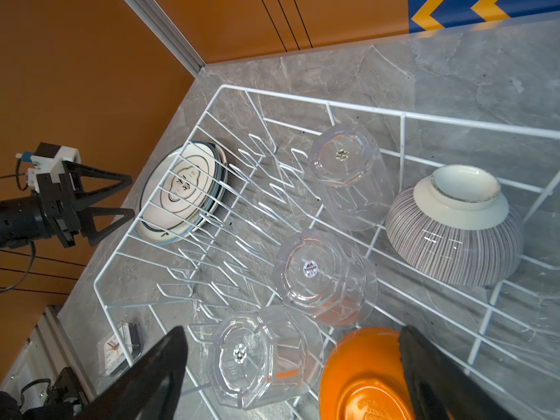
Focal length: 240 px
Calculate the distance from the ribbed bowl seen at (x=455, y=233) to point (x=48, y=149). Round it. 54 cm.
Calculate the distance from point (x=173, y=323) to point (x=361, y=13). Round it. 60 cm.
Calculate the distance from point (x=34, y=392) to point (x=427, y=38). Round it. 93 cm.
